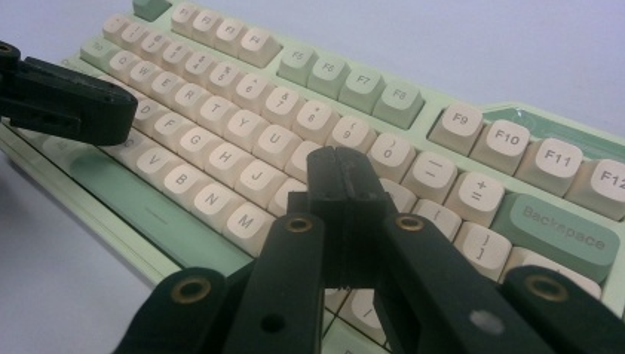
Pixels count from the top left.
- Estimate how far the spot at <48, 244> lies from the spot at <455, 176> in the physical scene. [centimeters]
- About 19.7 centimeters
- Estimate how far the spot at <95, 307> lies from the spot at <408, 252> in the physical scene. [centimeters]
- About 15.0 centimeters
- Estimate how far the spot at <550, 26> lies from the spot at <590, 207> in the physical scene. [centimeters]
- About 16.5 centimeters
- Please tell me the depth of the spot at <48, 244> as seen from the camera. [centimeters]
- About 16.2 centimeters
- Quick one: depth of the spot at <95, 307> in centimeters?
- About 14.5 centimeters
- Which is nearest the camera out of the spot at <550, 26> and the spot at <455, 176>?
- The spot at <455, 176>
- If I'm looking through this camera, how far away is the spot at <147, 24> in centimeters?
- About 20.9 centimeters
